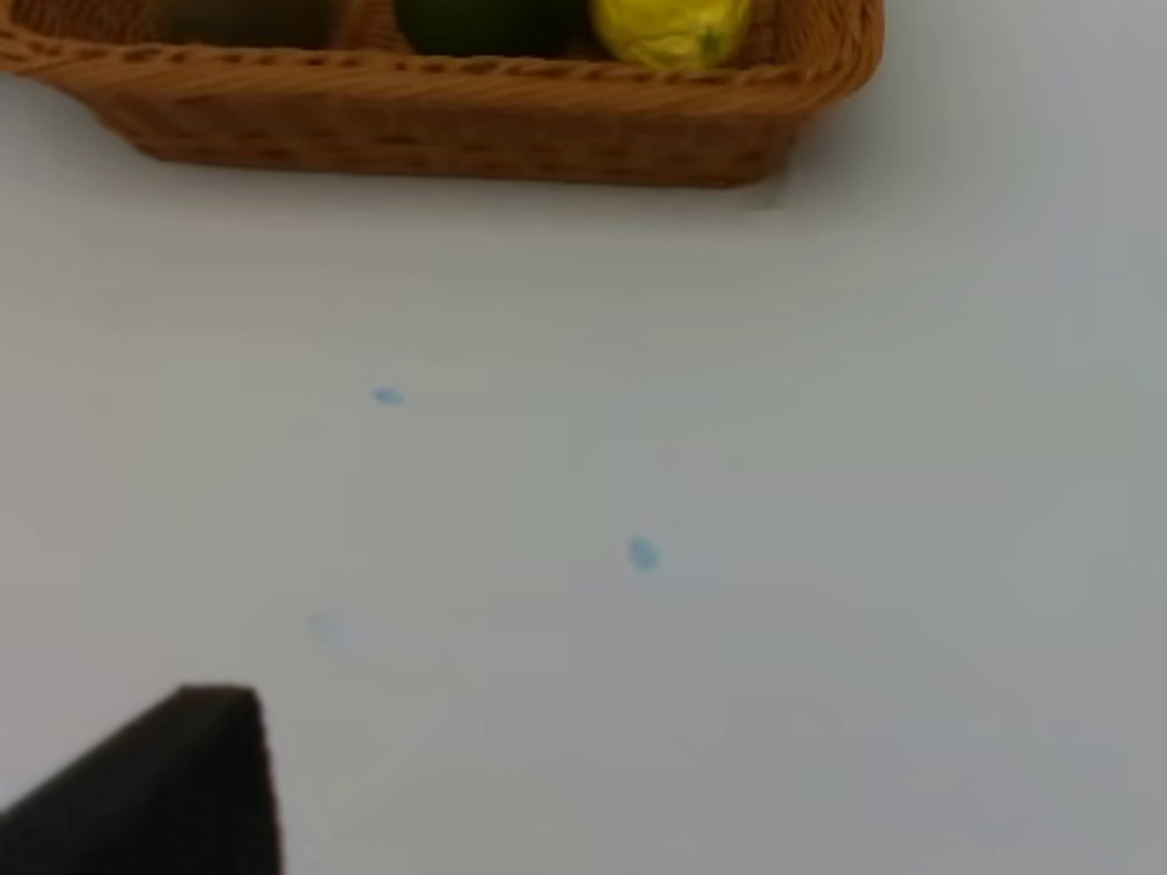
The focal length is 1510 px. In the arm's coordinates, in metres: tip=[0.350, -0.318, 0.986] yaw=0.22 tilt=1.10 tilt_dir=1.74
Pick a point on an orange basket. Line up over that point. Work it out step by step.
Orange basket: at (429, 114)
Where the gripper would land: below the picture
Error right in the picture ≈ -0.107 m
Error up in the picture ≈ 0.344 m
Picture right, in the arm's axes = (cos(yaw), sin(yaw)) = (cos(0.22), sin(0.22)) = (0.976, 0.218)
Picture up, in the arm's axes = (-sin(yaw), cos(yaw)) = (-0.218, 0.976)
Move = error right × picture right + error up × picture up = -0.107 × (0.976, 0.218) + 0.344 × (-0.218, 0.976) = (-0.179, 0.312) m
Target = tip + move = (0.350, -0.318) + (-0.179, 0.312) = (0.171, -0.006) m
Distance to move = √((-0.179)² + 0.312²) = 0.360 m
Already lined up (within 0.02 m)? 0.360 ≥ 0.02, so no
